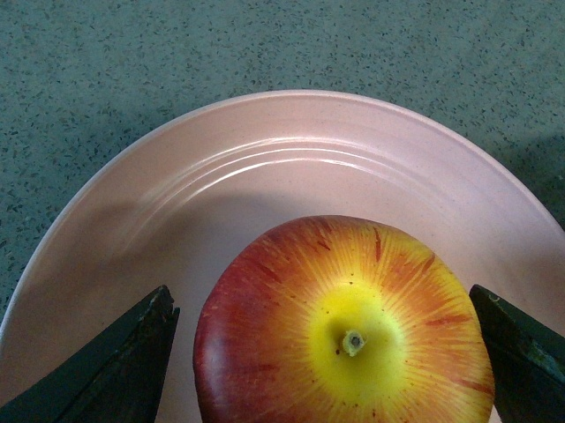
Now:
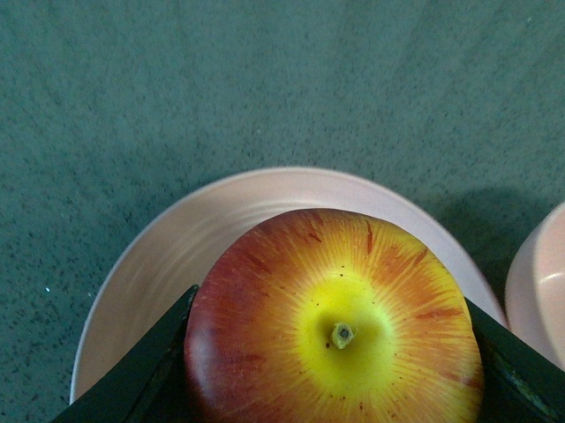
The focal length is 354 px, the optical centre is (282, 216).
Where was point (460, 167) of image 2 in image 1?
[522, 109]
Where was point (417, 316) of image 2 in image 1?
moved
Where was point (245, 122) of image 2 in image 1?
[250, 43]
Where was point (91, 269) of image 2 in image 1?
[39, 220]
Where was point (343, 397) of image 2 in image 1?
moved
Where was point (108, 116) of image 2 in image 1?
[70, 27]
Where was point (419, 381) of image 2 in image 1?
moved
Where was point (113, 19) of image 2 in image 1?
out of view
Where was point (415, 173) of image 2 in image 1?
[465, 113]
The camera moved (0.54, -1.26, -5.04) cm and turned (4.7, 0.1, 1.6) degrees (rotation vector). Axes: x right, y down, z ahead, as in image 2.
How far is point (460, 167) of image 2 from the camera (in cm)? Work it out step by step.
In image 1: (522, 109)
Lens distortion: small
Without the rotation = (522, 109) rotated by (-4.7, -0.1, -1.6) degrees = (513, 134)
Shift in x = 513 - 460 = 53 px
Pixels from centre = 513 - 282 = 231 px
Depth = (focal length × move right - pixels from centre × move ahead) / shift = (354 × 0.54 - 231 × (-5.04)) / 53 = (191.16 - (-1164.24)) / 53 = 1355.4 / 53 = 25.6 cm
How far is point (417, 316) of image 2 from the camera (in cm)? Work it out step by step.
In image 1: it moved, so can't triangulate
Depth ≈ 7.2 cm
